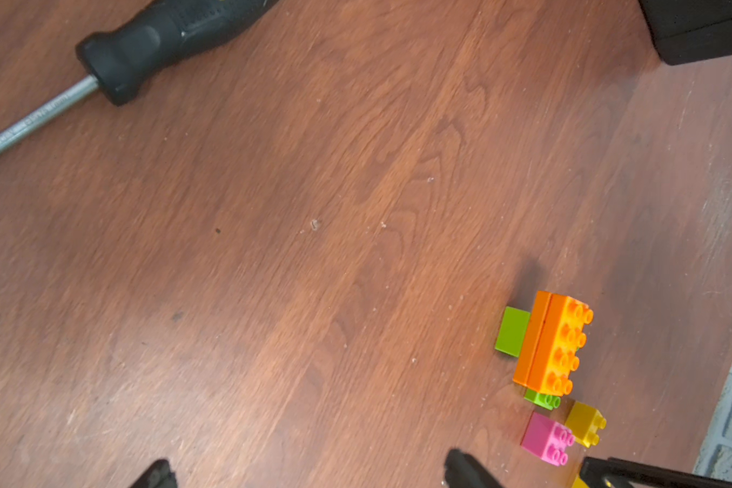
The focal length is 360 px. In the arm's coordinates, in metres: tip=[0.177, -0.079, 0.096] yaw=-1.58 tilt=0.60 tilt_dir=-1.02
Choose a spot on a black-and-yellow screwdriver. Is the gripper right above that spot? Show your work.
Black-and-yellow screwdriver: at (187, 13)
Where the gripper would land: (221, 341)
Offset right in the picture ≈ -0.011 m
Offset up in the picture ≈ 0.126 m
Picture right, in the arm's axes = (cos(yaw), sin(yaw)) = (cos(-1.58), sin(-1.58)) = (-0.009, -1.000)
Picture up, in the arm's axes = (-sin(yaw), cos(yaw)) = (1.000, -0.009)
Move = offset right · picture right + offset up · picture up = -0.011 · (-0.009, -1.000) + 0.126 · (1.000, -0.009) = (0.126, 0.010) m
New position = tip + move = (0.177, -0.079) + (0.126, 0.010) = (0.303, -0.069) m
Length of the move = √(0.126² + 0.010²) = 0.126 m
Lined up (within 0.02 m)? 0.126 ≥ 0.02, so no
